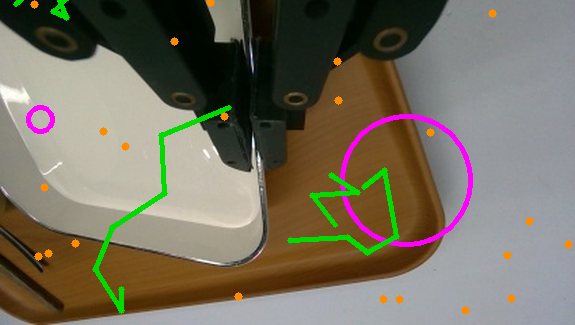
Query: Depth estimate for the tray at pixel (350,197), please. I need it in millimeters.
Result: approx. 138 mm
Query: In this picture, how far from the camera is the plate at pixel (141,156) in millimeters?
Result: approx. 150 mm
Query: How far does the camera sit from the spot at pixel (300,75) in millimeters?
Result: approx. 63 mm
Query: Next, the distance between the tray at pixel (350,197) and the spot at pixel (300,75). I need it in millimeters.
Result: approx. 87 mm
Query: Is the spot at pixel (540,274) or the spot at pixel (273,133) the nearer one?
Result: the spot at pixel (273,133)
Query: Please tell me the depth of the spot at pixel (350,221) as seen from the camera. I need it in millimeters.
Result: approx. 145 mm
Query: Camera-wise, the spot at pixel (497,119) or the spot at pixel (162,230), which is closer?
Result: the spot at pixel (497,119)
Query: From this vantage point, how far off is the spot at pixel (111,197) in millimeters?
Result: approx. 175 mm
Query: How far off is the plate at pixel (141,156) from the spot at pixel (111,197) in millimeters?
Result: approx. 46 mm
